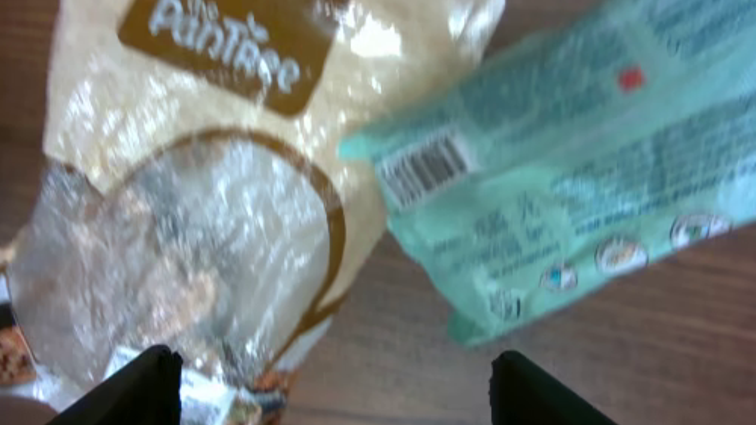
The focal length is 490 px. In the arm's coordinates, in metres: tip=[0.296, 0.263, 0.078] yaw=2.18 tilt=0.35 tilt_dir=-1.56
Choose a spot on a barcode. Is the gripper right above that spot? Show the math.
Barcode: pixel (416, 173)
Spot straight below the gripper: (408, 257)
Error right in the picture ≈ 0.002 m
Error up in the picture ≈ 0.028 m
Picture right, in the arm's axes = (cos(yaw), sin(yaw)) = (cos(2.18), sin(2.18)) = (-0.572, 0.820)
Picture up, in the arm's axes = (-sin(yaw), cos(yaw)) = (-0.820, -0.572)
Move = error right * picture right + error up * picture up = 0.002 * (-0.572, 0.820) + 0.028 * (-0.820, -0.572) = (-0.024, -0.014) m
New position = tip + move = (0.296, 0.263) + (-0.024, -0.014) = (0.272, 0.249) m
Length of the move = sqrt((-0.024)^2 + (-0.014)^2) = 0.028 m
Lined up (within 0.02 m)? 0.028 >= 0.02, so no
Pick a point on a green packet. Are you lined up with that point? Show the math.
Green packet: pixel (631, 138)
Spot straight below the gripper: (408, 257)
Error right in the picture ≈ 0.058 m
Error up in the picture ≈ 0.041 m
Picture right, in the arm's axes = (cos(yaw), sin(yaw)) = (cos(2.18), sin(2.18)) = (-0.572, 0.820)
Picture up, in the arm's axes = (-sin(yaw), cos(yaw)) = (-0.820, -0.572)
Move = error right * picture right + error up * picture up = 0.058 * (-0.572, 0.820) + 0.041 * (-0.820, -0.572) = (-0.067, 0.024) m
New position = tip + move = (0.296, 0.263) + (-0.067, 0.024) = (0.229, 0.287) m
Length of the move = sqrt((-0.067)^2 + 0.024^2) = 0.071 m
Lined up (within 0.02 m)? 0.071 >= 0.02, so no
